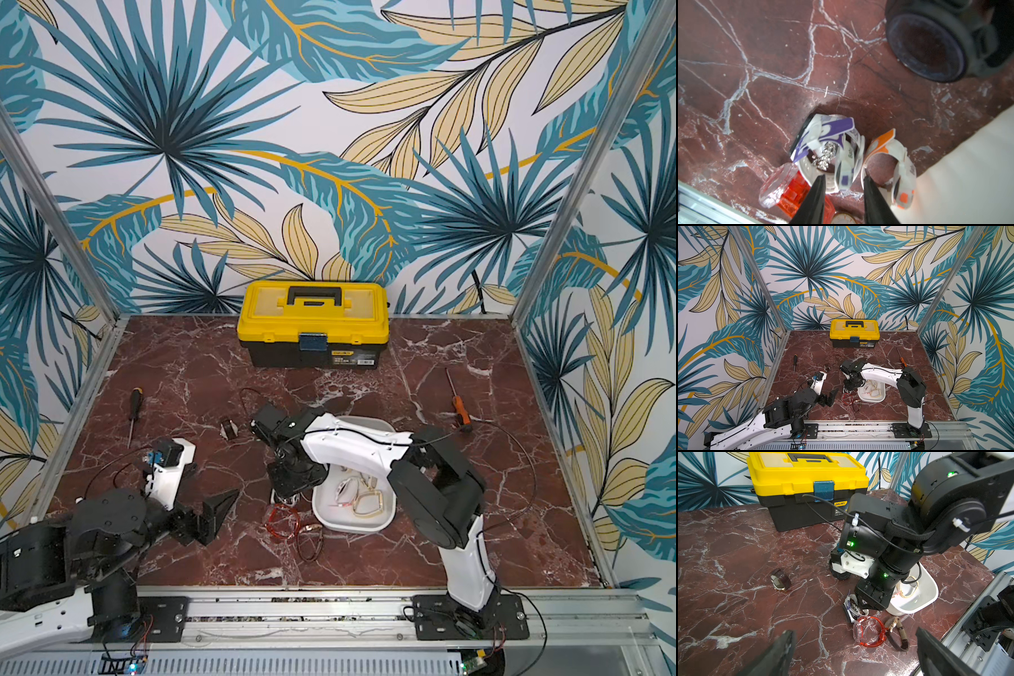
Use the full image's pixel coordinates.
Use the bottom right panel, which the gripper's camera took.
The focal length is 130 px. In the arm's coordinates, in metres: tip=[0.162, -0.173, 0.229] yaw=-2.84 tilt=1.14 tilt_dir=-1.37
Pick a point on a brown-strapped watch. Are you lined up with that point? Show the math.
Brown-strapped watch: at (897, 632)
Where the gripper would land, going straight down: (832, 655)
Offset right in the picture: about 0.163 m
Offset up in the picture: about 0.048 m
Picture right, in the arm's axes = (cos(yaw), sin(yaw)) = (cos(-2.84), sin(-2.84)) = (-0.955, -0.297)
Picture up, in the arm's axes = (-sin(yaw), cos(yaw)) = (0.297, -0.955)
Move = offset right * picture right + offset up * picture up = 0.163 * (-0.955, -0.297) + 0.048 * (0.297, -0.955) = (-0.141, -0.094) m
Goal = tip + move = (0.162, -0.173) + (-0.141, -0.094) = (0.021, -0.267) m
Distance to move = sqrt((-0.141)^2 + (-0.094)^2) = 0.169 m
Lined up (within 0.02 m)? 0.169 >= 0.02, so no
